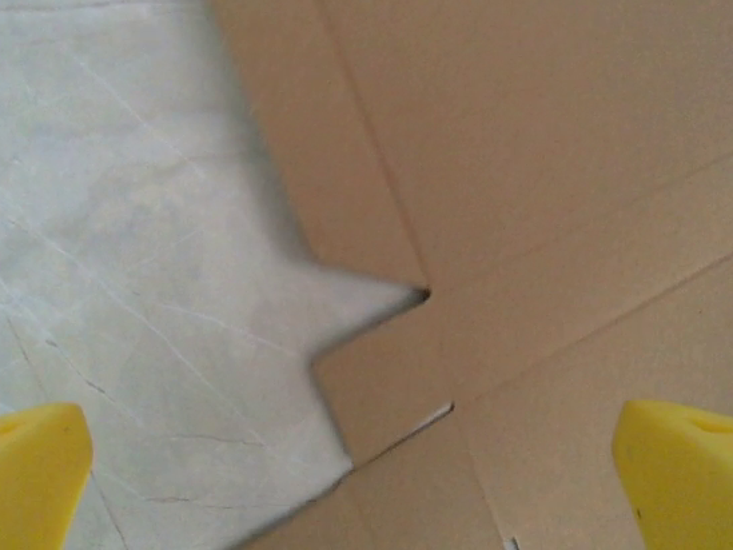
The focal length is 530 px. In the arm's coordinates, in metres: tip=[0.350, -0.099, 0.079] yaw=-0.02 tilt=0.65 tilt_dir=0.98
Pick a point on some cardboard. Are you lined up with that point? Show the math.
Cardboard: at (518, 108)
Spot straight below the gripper: (267, 371)
Offset right in the picture ≈ 0.086 m
Offset up in the picture ≈ 0.085 m
Picture right, in the arm's axes = (cos(yaw), sin(yaw)) = (cos(-0.02), sin(-0.02)) = (1.000, -0.020)
Picture up, in the arm's axes = (-sin(yaw), cos(yaw)) = (0.020, 1.000)
Move = offset right · picture right + offset up · picture up = 0.086 · (1.000, -0.020) + 0.085 · (0.020, 1.000) = (0.088, 0.083) m
New position = tip + move = (0.350, -0.099) + (0.088, 0.083) = (0.438, -0.016) m
Distance to move = √(0.088² + 0.083²) = 0.121 m
Lined up (within 0.02 m)? 0.121 ≥ 0.02, so no
